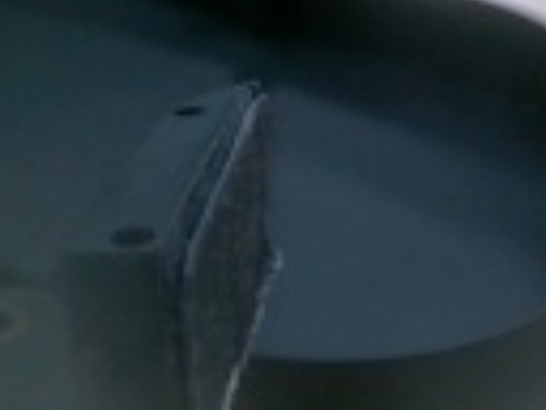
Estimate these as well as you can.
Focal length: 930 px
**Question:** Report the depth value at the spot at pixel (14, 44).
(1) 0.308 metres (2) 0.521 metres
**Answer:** 1

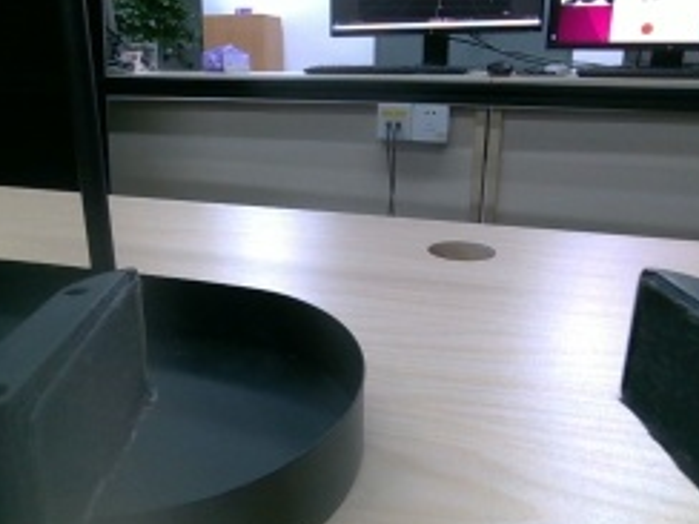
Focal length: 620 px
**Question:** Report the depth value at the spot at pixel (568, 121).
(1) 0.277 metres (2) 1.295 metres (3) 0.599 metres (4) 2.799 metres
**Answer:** 2

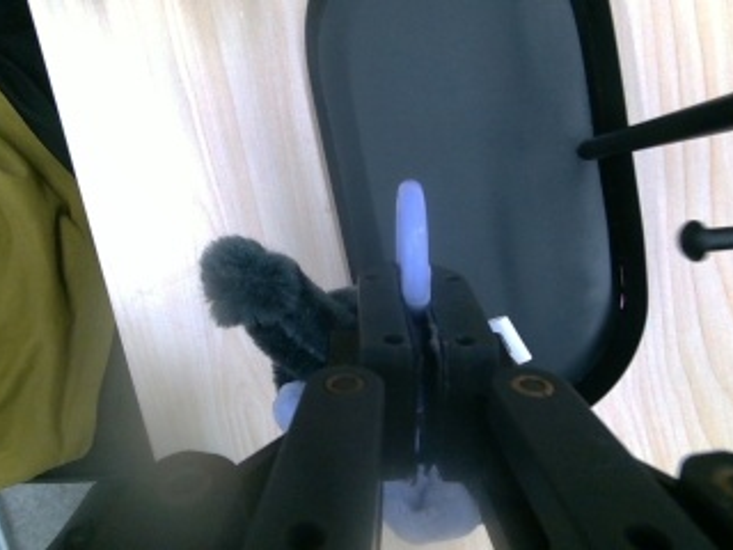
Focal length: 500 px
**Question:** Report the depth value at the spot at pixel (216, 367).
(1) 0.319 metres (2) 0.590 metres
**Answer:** 1

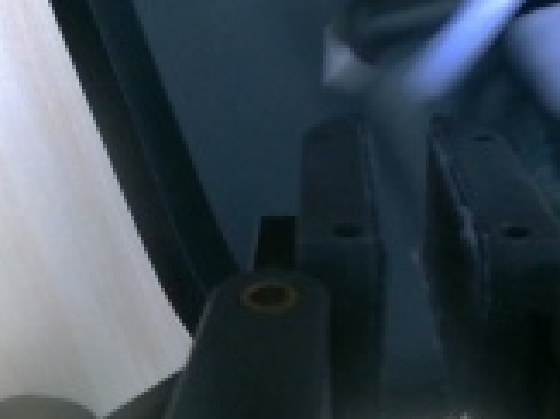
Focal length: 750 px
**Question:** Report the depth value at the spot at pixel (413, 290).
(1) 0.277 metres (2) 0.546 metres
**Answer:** 1

